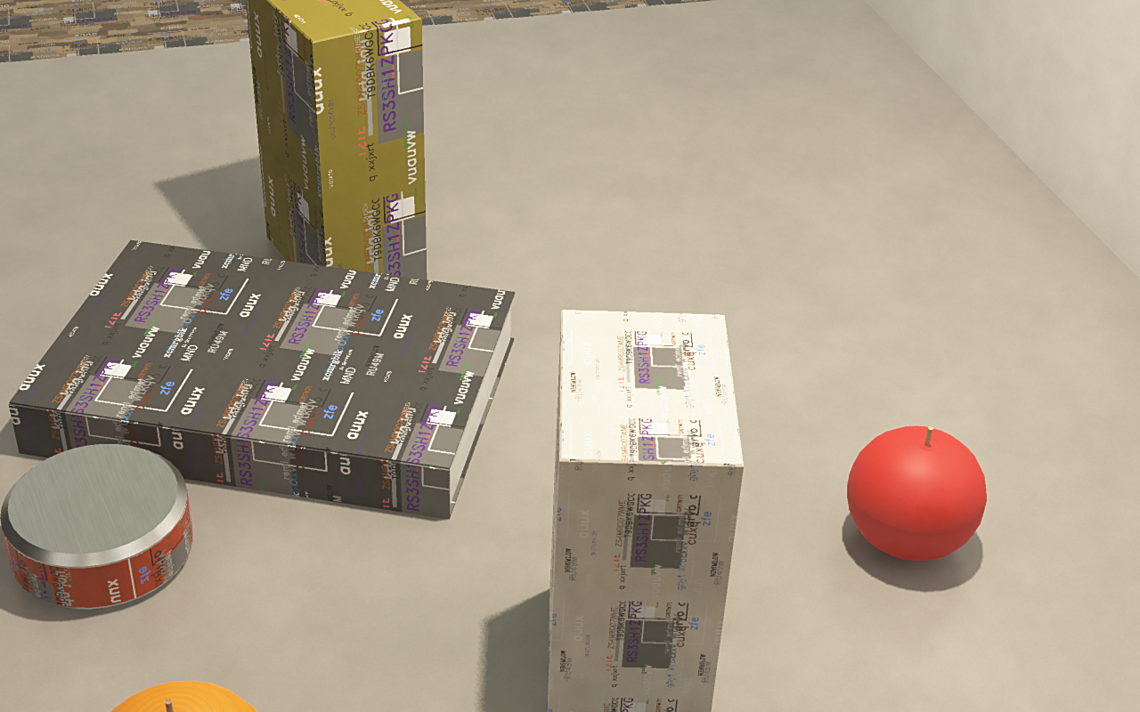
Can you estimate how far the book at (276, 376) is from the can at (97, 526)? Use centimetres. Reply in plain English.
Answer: distance from the can at (97, 526) to the book at (276, 376) is roughly 14 cm
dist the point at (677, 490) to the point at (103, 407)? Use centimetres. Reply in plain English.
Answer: The point at (103, 407) lies at a distance from the point at (677, 490) of about 35 cm.
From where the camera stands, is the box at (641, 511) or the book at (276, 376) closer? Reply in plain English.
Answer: Of the box at (641, 511) and the book at (276, 376), the shallower in depth is the box.
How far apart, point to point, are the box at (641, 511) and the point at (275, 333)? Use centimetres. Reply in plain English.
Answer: Measured point to point, the box at (641, 511) and the point at (275, 333) are 33 cm apart.
